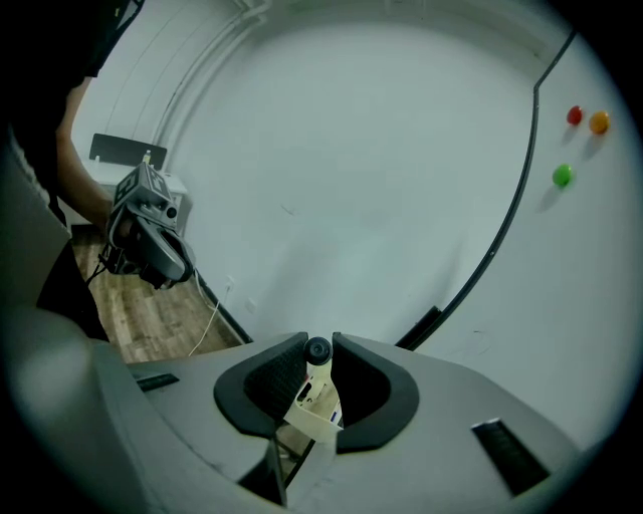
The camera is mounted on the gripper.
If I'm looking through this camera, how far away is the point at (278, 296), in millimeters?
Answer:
approximately 837 mm
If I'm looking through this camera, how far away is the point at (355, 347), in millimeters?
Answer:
approximately 76 mm
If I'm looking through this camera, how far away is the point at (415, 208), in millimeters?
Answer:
approximately 548 mm
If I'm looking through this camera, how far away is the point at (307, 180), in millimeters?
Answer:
approximately 707 mm
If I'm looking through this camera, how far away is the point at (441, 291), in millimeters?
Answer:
approximately 531 mm
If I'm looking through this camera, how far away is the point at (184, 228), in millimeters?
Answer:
approximately 1233 mm
